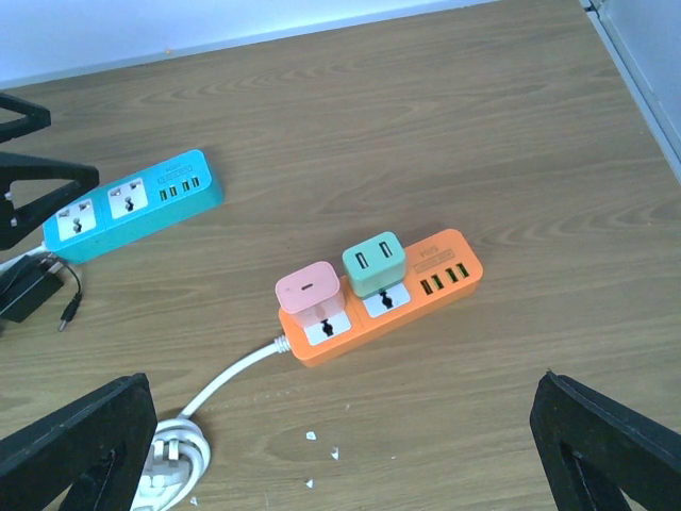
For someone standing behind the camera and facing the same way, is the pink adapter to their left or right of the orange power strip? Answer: Left
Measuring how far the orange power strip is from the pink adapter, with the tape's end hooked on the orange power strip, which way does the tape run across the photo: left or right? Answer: Left
